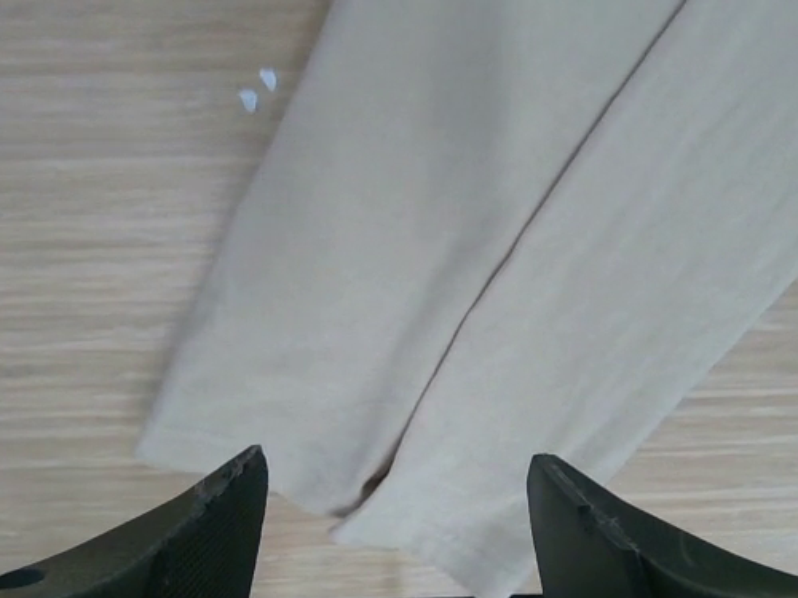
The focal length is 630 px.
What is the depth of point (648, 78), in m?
0.224
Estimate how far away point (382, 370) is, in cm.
28.1
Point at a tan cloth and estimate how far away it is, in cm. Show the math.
Position in the image: (481, 270)
Endpoints: (284, 122), (748, 324)
Size in pixels = sqrt((748 - 284)**2 + (324 - 122)**2) = 506 px
Physical size ~ 21.1 cm
Depth = focal length * physical size / size in pixels = 630 * 21.1 / 506 = 26.3 cm
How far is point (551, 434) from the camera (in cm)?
30.1
